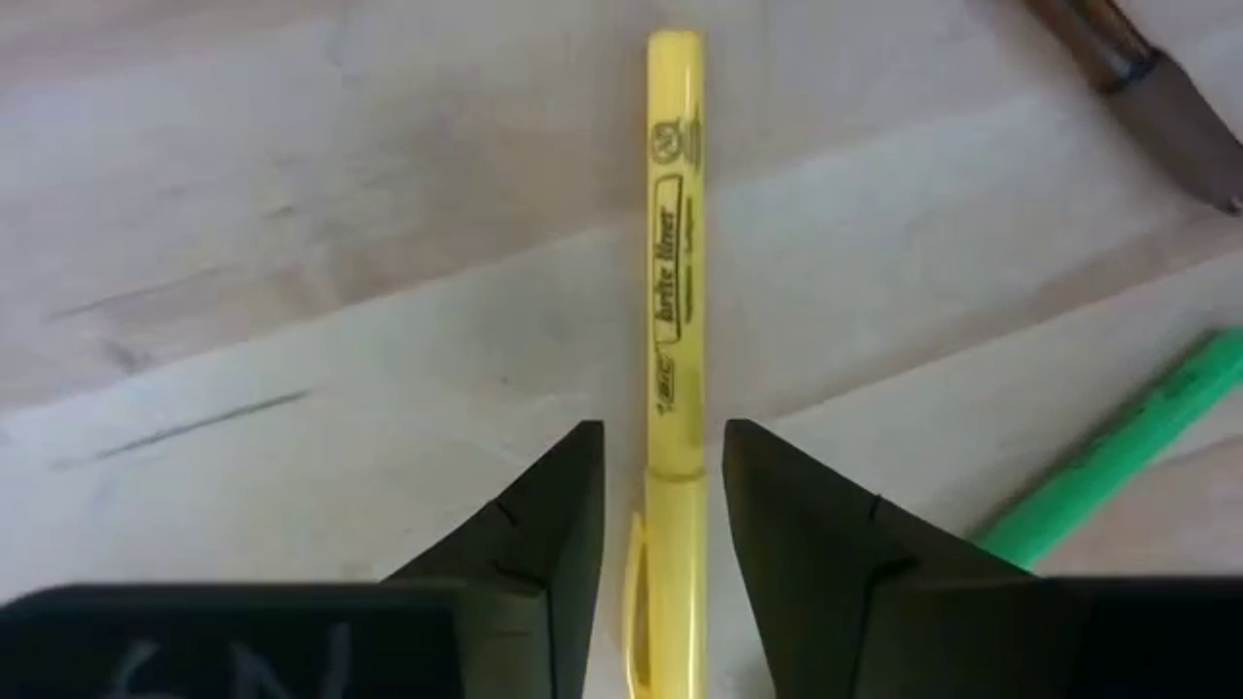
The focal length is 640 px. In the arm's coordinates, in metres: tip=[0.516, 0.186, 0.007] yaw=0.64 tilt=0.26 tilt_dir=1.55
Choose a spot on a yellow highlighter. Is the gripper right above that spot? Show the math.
Yellow highlighter: pixel (669, 292)
Spot straight below the gripper: (679, 453)
Gap right in the picture: about -0.003 m
Gap up in the picture: about 0.028 m
Picture right, in the arm's axes = (cos(yaw), sin(yaw)) = (cos(0.64), sin(0.64)) = (0.802, 0.597)
Picture up, in the arm's axes = (-sin(yaw), cos(yaw)) = (-0.597, 0.802)
Move = gap right * picture right + gap up * picture up = -0.003 * (0.802, 0.597) + 0.028 * (-0.597, 0.802) = (-0.019, 0.021) m
Goal = tip + move = (0.516, 0.186) + (-0.019, 0.021) = (0.497, 0.207) m
Length of the move = sqrt((-0.019)^2 + 0.021^2) = 0.028 m
Lined up (within 0.02 m)? 0.028 >= 0.02, so no
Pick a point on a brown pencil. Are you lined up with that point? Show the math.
Brown pencil: pixel (1139, 78)
Spot straight below the gripper: (679, 453)
Gap right in the picture: about 0.090 m
Gap up in the picture: about 0.068 m
Picture right, in the arm's axes = (cos(yaw), sin(yaw)) = (cos(0.64), sin(0.64)) = (0.802, 0.597)
Picture up, in the arm's axes = (-sin(yaw), cos(yaw)) = (-0.597, 0.802)
Move = gap right * picture right + gap up * picture up = 0.090 * (0.802, 0.597) + 0.068 * (-0.597, 0.802) = (0.032, 0.108) m
Goal = tip + move = (0.516, 0.186) + (0.032, 0.108) = (0.548, 0.294) m
Length of the move = sqrt(0.032^2 + 0.108^2) = 0.113 m
Lined up (within 0.02 m)? 0.113 >= 0.02, so no
